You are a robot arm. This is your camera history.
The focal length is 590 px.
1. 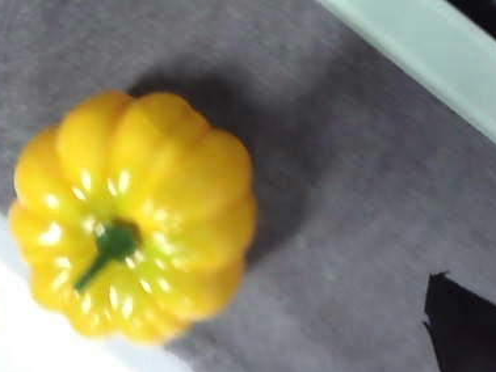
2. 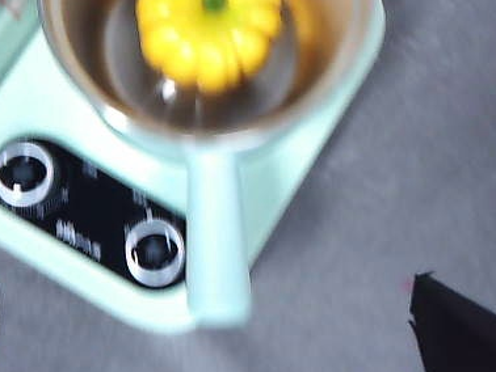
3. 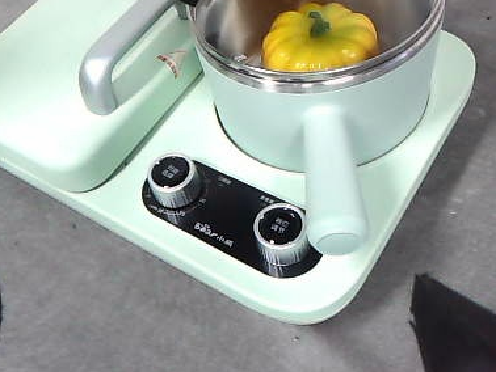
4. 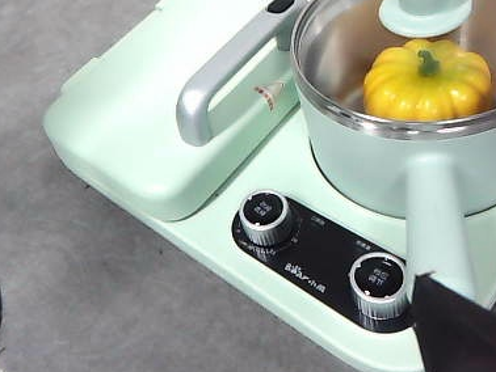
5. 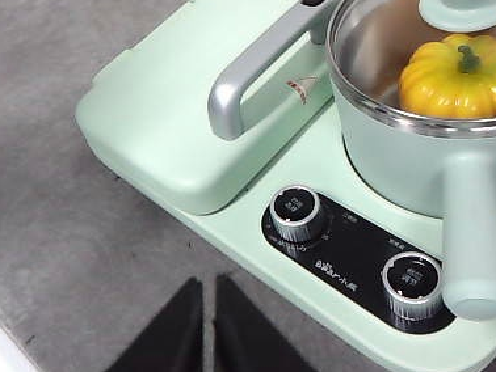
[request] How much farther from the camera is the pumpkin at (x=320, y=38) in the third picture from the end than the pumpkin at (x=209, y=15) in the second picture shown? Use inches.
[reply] 3.7 in
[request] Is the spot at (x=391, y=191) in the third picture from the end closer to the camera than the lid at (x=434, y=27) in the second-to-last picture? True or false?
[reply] False
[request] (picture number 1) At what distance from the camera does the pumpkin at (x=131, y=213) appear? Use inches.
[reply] About 6.9 in
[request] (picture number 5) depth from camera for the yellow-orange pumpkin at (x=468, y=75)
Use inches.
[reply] About 14.8 in
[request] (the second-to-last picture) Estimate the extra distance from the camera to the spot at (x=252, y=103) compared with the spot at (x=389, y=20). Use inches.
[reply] About 3.7 in
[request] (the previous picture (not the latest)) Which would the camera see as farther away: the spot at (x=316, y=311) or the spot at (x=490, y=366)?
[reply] The spot at (x=316, y=311)
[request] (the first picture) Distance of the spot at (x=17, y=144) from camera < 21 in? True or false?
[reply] True
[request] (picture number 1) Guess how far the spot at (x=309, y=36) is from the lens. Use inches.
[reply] About 8.1 in
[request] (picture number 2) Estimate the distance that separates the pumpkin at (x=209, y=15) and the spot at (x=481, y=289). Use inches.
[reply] About 10.4 in
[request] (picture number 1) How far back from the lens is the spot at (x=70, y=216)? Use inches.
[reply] About 7.1 in
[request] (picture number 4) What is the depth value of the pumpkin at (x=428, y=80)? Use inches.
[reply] About 15.1 in
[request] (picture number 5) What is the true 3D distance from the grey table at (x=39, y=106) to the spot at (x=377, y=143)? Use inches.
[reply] About 16.0 in
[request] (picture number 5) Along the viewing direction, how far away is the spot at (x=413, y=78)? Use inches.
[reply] About 15.3 in
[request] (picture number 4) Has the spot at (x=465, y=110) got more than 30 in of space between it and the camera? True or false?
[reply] False
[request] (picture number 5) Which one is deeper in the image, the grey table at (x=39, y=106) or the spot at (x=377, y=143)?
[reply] The grey table at (x=39, y=106)
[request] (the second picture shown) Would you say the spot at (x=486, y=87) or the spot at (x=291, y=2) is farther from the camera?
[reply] The spot at (x=486, y=87)
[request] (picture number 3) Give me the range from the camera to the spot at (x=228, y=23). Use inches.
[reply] About 15.7 in
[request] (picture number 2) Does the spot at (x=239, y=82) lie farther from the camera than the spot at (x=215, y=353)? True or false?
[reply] False
